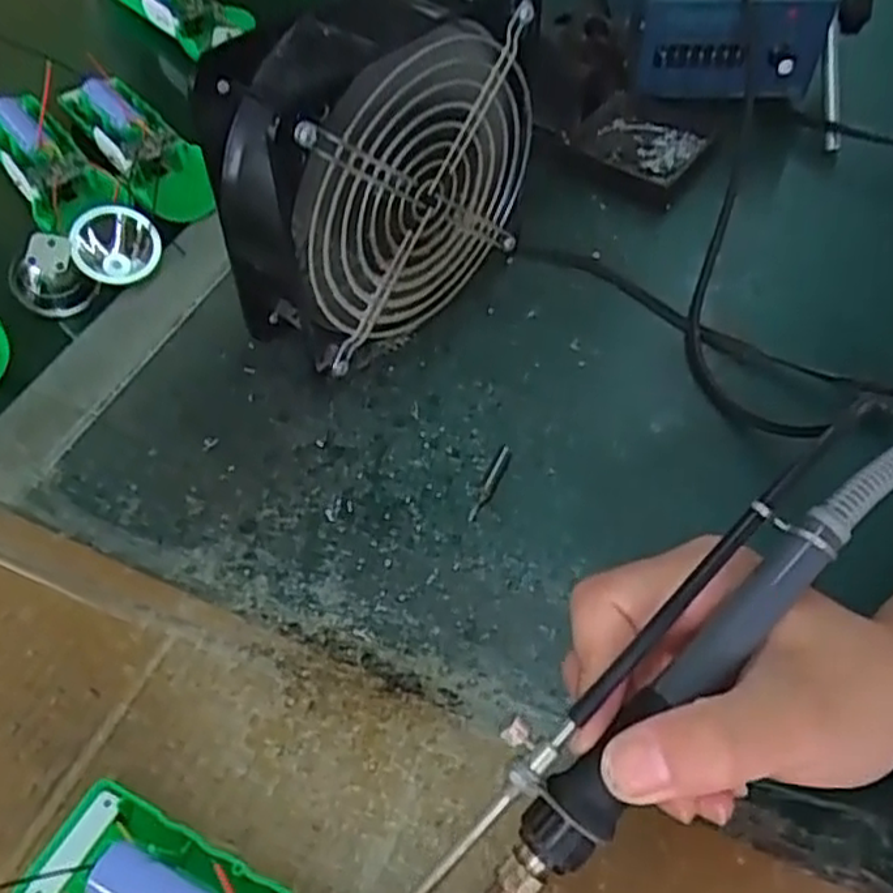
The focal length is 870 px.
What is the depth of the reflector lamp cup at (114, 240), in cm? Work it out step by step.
Edges: (68, 244), (162, 244)
Physical size ≈ 4.8 cm
Apparent size = 162 - 68 = 94 px
Depth = focal length × physical size / apparent size = 870 × 4.8 / 94 = 44.4 cm
